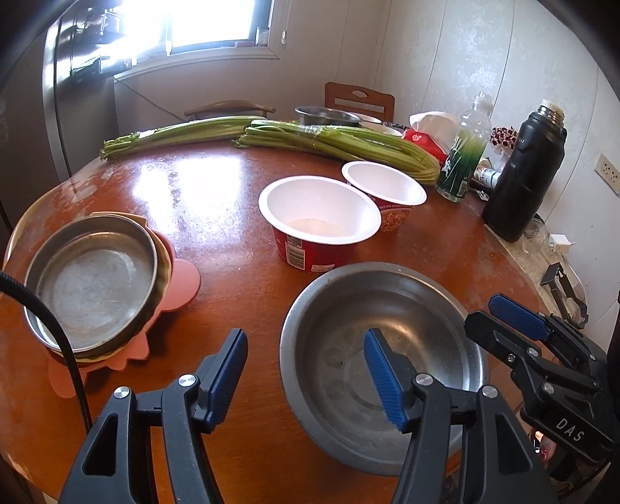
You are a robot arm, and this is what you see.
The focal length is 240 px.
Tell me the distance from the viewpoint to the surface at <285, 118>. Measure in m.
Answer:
Roughly 1.175 m.
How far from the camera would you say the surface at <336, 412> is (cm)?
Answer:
The camera is 13.4 cm from the surface at <336, 412>.
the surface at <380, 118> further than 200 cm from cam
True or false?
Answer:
False
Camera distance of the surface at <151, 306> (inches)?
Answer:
Estimated at 5.5 in.
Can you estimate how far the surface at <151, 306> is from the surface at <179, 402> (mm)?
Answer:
~103 mm
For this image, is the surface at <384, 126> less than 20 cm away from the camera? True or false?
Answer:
False
